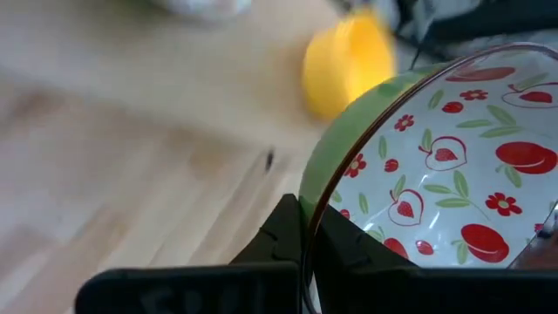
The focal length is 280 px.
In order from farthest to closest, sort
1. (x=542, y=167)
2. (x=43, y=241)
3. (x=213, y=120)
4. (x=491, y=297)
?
1. (x=213, y=120)
2. (x=43, y=241)
3. (x=542, y=167)
4. (x=491, y=297)

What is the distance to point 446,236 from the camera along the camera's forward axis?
153mm

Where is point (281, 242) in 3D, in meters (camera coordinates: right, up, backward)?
(0.000, -0.020, -0.069)

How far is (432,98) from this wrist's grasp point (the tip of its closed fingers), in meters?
0.072

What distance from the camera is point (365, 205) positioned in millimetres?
142

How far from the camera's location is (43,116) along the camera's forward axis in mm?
228

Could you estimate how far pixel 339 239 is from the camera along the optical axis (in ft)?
0.234

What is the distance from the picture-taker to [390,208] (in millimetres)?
148

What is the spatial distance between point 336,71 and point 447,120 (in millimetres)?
215

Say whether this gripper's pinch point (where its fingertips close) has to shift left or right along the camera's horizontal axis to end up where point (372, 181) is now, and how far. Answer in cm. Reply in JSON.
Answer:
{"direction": "right", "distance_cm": 3.5}

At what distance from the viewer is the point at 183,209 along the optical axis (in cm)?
31.0

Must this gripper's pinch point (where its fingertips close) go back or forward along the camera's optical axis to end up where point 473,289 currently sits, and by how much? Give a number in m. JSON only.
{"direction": "back", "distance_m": 0.073}

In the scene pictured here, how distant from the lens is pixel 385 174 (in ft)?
0.464

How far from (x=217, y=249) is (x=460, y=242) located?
264 millimetres

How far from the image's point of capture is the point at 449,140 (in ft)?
0.457

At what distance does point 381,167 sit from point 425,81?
0.201ft

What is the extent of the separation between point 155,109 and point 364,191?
0.232 m

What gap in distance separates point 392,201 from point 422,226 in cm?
2.3

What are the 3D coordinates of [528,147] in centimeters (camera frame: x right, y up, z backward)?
(12.0, 0.6, -13.5)

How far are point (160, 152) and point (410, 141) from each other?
0.243 metres

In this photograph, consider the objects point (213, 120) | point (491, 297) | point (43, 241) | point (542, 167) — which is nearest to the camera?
point (491, 297)

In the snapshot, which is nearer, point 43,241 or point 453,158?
point 453,158

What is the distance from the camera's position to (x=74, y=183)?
24.4cm

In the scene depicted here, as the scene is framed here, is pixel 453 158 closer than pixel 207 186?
Yes

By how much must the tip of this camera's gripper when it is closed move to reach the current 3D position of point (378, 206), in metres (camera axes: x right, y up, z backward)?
(0.040, -0.005, -0.036)

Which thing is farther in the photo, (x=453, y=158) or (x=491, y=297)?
(x=453, y=158)

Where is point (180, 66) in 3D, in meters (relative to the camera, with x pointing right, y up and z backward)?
(-0.106, 0.098, -0.296)
